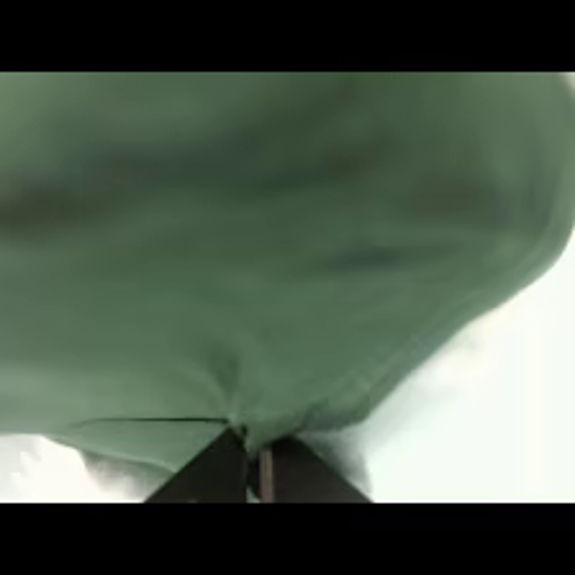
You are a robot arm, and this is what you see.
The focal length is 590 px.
Q: Camera distance of the spot at pixel (514, 447)?
A: Roughly 24.2 centimetres from the viewpoint.
Q: Depth to the spot at pixel (486, 473), please.
A: Roughly 24.8 centimetres.
Q: How far back from the lens is the spot at pixel (535, 476)?
A: Approximately 24.1 centimetres.
Q: What depth does the camera see the spot at pixel (283, 450) at?
A: It's roughly 16.3 centimetres from the lens.
Q: checking depth order, the spot at pixel (327, 486) or the spot at pixel (486, 460) nearer the camera?
A: Pretty sure it's the spot at pixel (327, 486).
Q: How far is the spot at pixel (566, 381) from me, looking through this camera?
A: The depth is 22.8 centimetres.
Q: Length of the straight line joining the spot at pixel (566, 381) and the spot at pixel (327, 486)?
A: Close to 13.8 centimetres.
Q: What's the 3D distance the spot at pixel (486, 460) to the spot at pixel (535, 476)?
A: That's roughly 1.9 centimetres.
